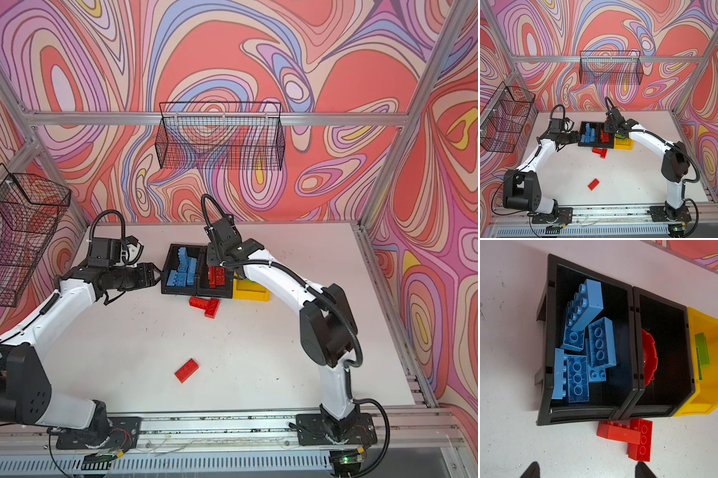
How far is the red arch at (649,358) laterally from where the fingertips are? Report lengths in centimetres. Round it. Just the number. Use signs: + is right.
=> +10
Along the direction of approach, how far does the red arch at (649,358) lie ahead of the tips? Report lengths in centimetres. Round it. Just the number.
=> 18
